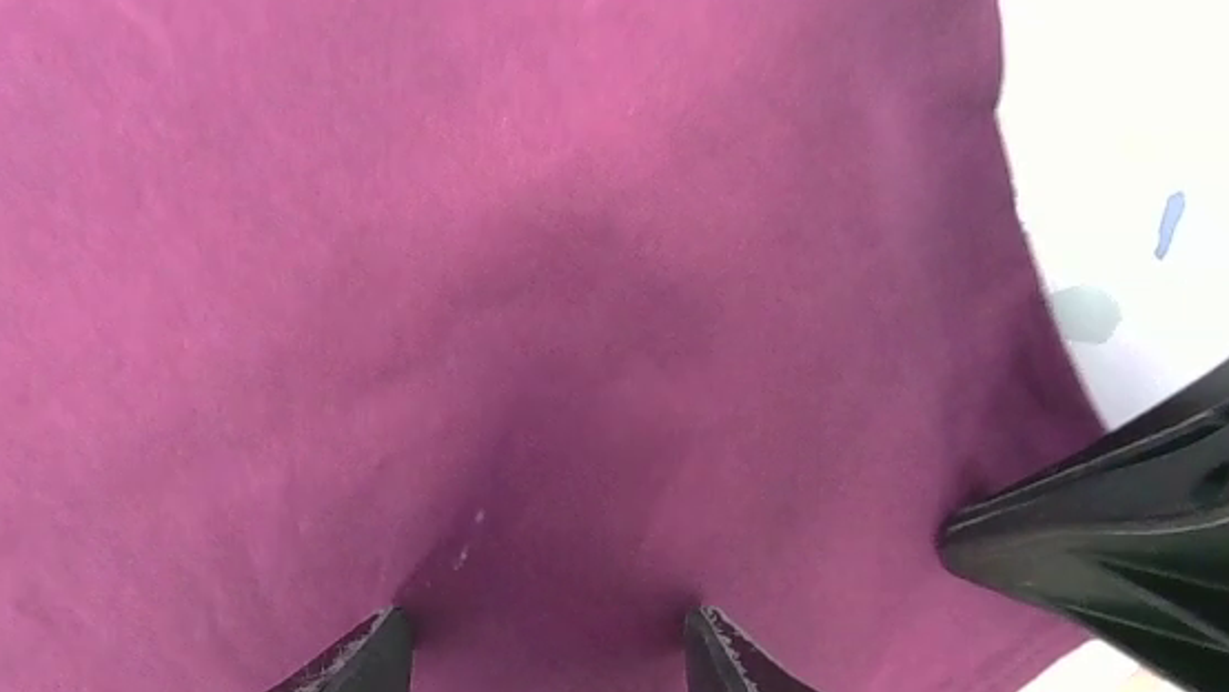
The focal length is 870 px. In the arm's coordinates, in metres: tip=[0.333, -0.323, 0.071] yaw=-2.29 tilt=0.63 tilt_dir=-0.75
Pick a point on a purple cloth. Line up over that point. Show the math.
Purple cloth: at (551, 287)
Going straight down, the gripper lands at: (550, 605)
Error right in the image ~ 0.001 m
Error up in the image ~ 0.054 m
Image right, in the arm's axes = (cos(yaw), sin(yaw)) = (cos(-2.29), sin(-2.29)) = (-0.659, -0.752)
Image up, in the arm's axes = (-sin(yaw), cos(yaw)) = (0.752, -0.659)
Move = error right * image right + error up * image up = 0.001 * (-0.659, -0.752) + 0.054 * (0.752, -0.659) = (0.040, -0.036) m
Target = tip + move = (0.333, -0.323) + (0.040, -0.036) = (0.373, -0.359) m
Length of the move = sqrt(0.040**2 + (-0.036)**2) = 0.054 m
Lined up before the move (within 0.02 m)? 0.054 >= 0.02, so no
